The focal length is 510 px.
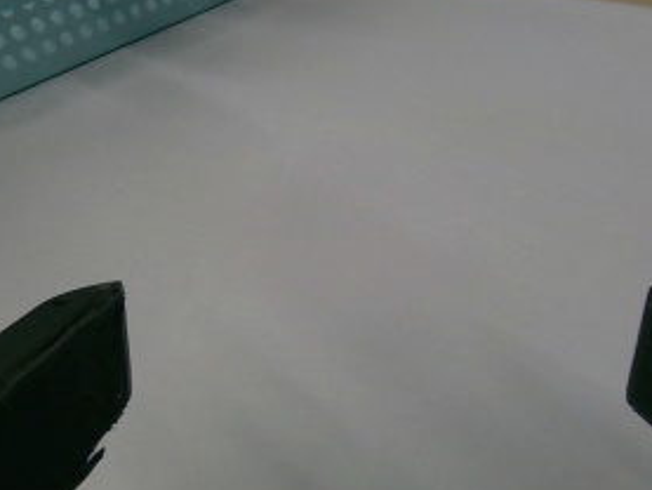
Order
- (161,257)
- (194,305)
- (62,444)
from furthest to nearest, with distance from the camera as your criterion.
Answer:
(161,257) > (194,305) > (62,444)

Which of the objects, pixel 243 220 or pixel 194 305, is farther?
pixel 243 220

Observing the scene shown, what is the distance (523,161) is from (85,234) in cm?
22.2

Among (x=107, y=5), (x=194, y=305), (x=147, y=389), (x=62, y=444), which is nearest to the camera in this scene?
(x=62, y=444)

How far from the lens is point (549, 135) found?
26.8 centimetres

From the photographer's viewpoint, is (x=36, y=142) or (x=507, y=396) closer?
(x=507, y=396)

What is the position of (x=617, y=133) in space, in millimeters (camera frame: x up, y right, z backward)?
(57, 150, -263)

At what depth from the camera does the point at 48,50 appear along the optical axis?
38.3 centimetres

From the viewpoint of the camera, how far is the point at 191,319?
0.683 feet

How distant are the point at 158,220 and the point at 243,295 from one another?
73 mm

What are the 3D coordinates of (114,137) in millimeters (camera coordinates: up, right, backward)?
(67, -132, -320)

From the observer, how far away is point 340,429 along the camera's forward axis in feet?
0.545

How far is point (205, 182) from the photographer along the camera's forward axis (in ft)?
0.903

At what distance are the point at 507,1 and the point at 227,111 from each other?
0.239 m

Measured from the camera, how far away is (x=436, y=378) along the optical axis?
0.176m

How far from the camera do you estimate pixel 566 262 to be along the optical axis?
0.206m

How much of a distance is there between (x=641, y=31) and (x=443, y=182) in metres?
0.203

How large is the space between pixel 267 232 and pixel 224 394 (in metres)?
0.084

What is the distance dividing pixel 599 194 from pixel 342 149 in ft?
0.422

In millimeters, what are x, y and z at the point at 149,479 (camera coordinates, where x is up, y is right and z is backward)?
(-75, -57, -162)

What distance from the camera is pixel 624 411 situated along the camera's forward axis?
158mm

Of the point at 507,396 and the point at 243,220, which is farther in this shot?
the point at 243,220

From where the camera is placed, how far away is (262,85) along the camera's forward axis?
34.7cm
